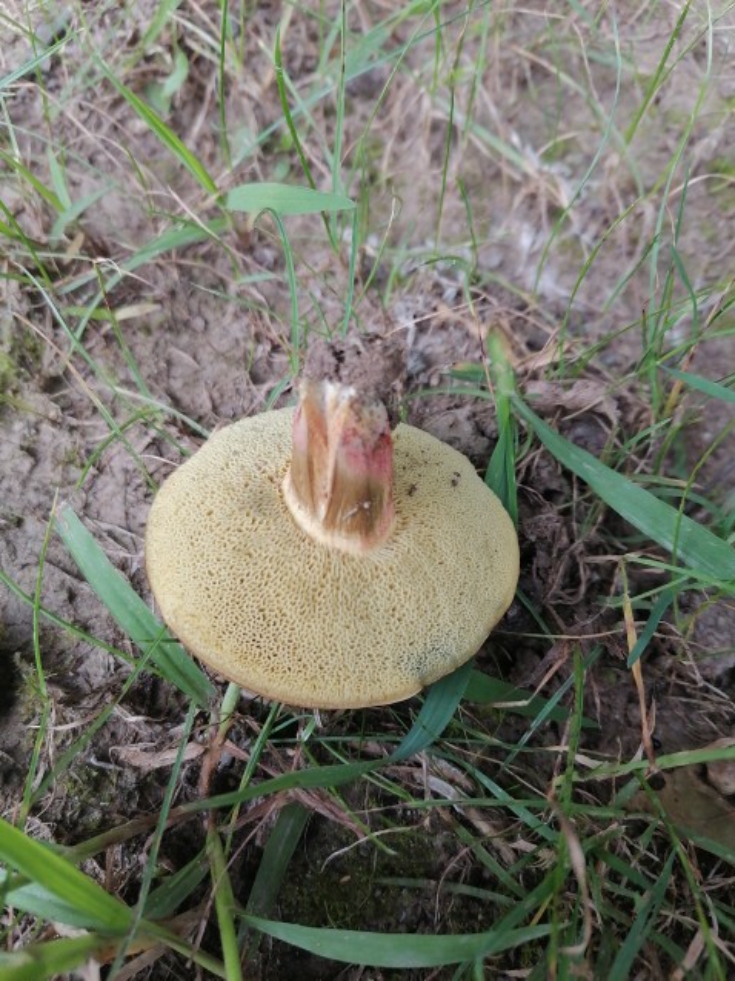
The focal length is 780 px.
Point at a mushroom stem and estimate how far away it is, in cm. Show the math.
Location: (342, 468)
Edges: (331, 382), (352, 552)
Span in the image = √((352 - 331)² + (552 - 382)²) = 171 px
Physical span ≈ 3.6 cm
Distance from the camera = focal length × physical span / span in the image = 780 × 3.6 / 171 = 16.4 cm
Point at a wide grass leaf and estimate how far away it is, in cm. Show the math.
Location: (395, 944)
Edges: (248, 923), (546, 935)
Span in the image = √((546 - 248)² + (935 - 923)²) = 298 px
Physical span ≈ 5.9 cm
Distance from the camera = focal length × physical span / span in the image = 780 × 5.9 / 298 = 15.4 cm
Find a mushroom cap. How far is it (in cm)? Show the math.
Location: (319, 588)
Edges: (146, 554), (512, 591)
Span in the image = √((512 - 146)² + (591 - 554)²) = 368 px
Physical span ≈ 7.8 cm
Distance from the camera = focal length × physical span / span in the image = 780 × 7.8 / 368 = 16.5 cm
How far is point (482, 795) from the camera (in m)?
0.186
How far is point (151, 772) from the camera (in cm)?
18.6
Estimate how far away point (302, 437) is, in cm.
16.5
